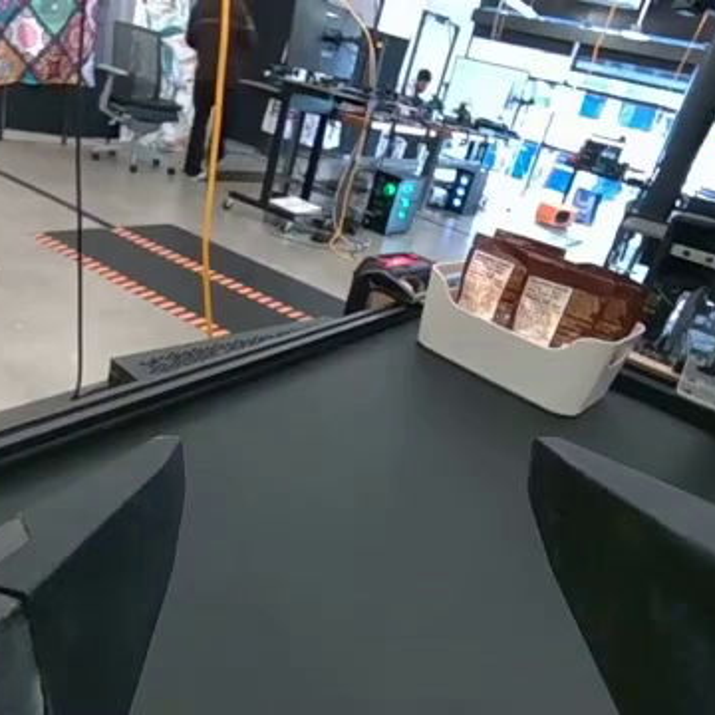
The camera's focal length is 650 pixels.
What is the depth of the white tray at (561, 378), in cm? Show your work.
Physical span ≈ 18.6 cm
Opposite edges: (425, 309), (615, 375)
Apparent span = √((615 − 425)² + (375 − 309)²) = 201 px
Distance = focal length × physical span / apparent span = 650 × 18.6 / 201 = 60.1 cm
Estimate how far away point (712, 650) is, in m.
0.066
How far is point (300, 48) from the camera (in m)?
4.394
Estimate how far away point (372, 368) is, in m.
0.591
